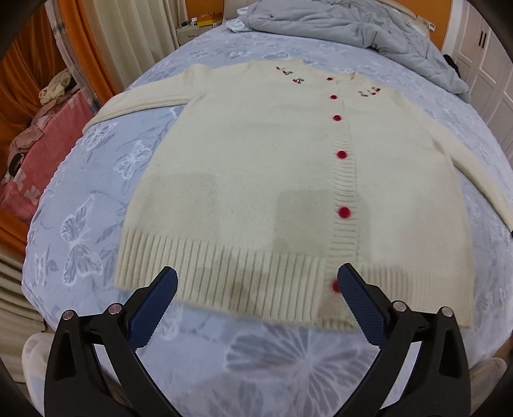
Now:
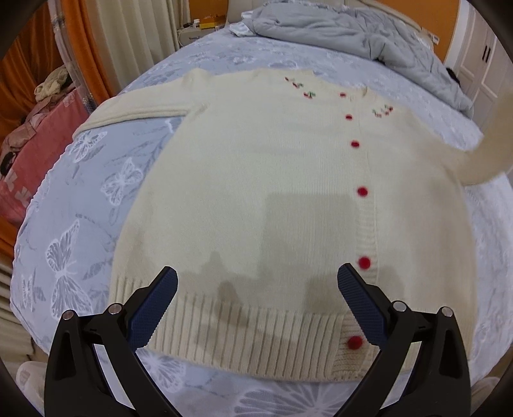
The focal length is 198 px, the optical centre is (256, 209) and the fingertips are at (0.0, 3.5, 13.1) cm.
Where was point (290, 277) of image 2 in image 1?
[275, 224]
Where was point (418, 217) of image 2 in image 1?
[402, 180]
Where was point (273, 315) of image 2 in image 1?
[260, 256]
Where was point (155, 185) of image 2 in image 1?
[162, 158]
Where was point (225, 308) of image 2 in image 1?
[218, 252]
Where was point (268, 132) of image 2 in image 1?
[259, 112]
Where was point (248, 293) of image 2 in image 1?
[239, 240]
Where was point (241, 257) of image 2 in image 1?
[235, 212]
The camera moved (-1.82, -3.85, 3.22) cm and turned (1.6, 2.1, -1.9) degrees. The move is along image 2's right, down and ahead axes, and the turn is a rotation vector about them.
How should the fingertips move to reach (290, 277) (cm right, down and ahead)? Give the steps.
Match in image 1: (275, 224)
Lens distortion: too large to triangulate
Depth ≈ 15.9 cm
Right of the camera ≈ 2.9 cm
Down from the camera ≈ 5.8 cm
From the fingertips = (right, down, depth) − fingertips = (2.9, 5.8, 15.9) − (0.0, 3.5, 13.1) = (2.9, 2.3, 2.8) cm
If I closed now, would that point be between the fingertips? no
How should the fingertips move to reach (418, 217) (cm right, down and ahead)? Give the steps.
Match in image 1: (402, 180)
Lens distortion: too large to triangulate
Depth ≈ 19.4 cm
Right of the camera ≈ 21.2 cm
Down from the camera ≈ 1.0 cm
From the fingertips = (right, down, depth) − fingertips = (21.2, 1.0, 19.4) − (0.0, 3.5, 13.1) = (21.2, -2.5, 6.3) cm
If I closed now, would that point be between the fingertips? no
